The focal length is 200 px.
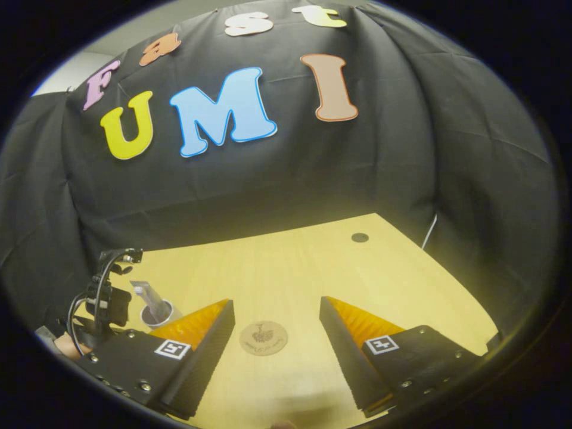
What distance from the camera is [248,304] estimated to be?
0.376 meters

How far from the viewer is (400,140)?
55.9 centimetres

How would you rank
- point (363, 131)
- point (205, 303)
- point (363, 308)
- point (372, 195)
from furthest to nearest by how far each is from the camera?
point (372, 195) → point (363, 131) → point (205, 303) → point (363, 308)

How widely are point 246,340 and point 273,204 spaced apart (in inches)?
19.80

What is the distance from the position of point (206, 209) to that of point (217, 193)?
0.278ft

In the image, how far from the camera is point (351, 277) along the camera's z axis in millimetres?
415

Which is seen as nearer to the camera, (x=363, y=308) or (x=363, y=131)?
(x=363, y=308)

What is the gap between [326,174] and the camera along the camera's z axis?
0.633m

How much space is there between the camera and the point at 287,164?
2.015ft

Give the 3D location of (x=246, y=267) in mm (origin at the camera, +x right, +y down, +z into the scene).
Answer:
(-109, 168, 512)

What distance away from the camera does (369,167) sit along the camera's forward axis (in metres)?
0.621

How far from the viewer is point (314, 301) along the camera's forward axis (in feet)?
1.196

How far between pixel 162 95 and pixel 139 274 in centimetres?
77.2

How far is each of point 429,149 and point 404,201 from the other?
273mm

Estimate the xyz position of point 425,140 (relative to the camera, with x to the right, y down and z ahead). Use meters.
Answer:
(0.550, -0.330, 0.545)

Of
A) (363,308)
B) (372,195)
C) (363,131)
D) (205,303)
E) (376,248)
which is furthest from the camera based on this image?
(372,195)

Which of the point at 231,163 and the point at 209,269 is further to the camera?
the point at 231,163

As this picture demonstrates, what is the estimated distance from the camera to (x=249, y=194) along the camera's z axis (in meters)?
0.659

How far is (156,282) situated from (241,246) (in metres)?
0.320

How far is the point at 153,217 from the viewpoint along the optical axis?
2.182 ft

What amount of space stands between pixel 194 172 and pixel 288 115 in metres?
0.398

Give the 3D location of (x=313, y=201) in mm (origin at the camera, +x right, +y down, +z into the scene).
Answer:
(99, -52, 673)
